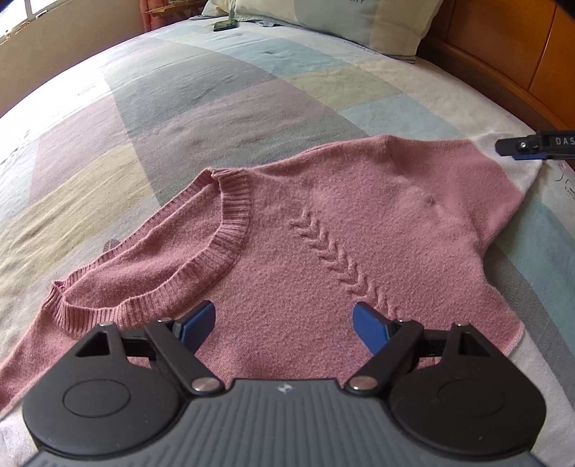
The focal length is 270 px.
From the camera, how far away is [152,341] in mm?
83

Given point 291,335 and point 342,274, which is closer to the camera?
point 291,335

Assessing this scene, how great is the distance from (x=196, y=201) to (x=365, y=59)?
477 millimetres

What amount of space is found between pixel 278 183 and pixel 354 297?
0.376ft

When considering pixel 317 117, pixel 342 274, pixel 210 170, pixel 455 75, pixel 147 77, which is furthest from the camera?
pixel 455 75

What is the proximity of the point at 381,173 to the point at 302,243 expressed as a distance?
10.7cm

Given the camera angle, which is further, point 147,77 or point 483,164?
point 147,77

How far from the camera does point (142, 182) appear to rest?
0.778ft

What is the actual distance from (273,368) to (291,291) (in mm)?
53

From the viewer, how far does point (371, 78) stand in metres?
0.388

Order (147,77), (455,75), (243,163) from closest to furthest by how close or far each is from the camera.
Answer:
(243,163), (147,77), (455,75)

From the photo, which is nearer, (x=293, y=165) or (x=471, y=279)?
(x=471, y=279)

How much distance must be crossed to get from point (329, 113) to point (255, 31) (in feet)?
1.736

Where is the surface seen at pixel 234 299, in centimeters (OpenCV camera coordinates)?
(-3.4, 3.9, 17.6)

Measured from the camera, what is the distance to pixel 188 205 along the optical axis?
21.4cm

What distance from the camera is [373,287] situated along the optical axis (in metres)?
0.180

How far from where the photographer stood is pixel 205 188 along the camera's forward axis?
22.4cm

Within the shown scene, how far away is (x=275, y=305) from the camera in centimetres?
17.4

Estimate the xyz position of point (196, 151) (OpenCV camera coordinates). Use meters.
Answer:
(-0.093, -0.094, 0.259)

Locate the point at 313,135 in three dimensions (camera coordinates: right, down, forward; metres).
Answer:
(0.032, -0.118, 0.279)

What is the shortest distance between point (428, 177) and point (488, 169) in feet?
0.405

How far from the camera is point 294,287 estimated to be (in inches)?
7.14

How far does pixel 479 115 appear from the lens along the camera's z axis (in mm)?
360
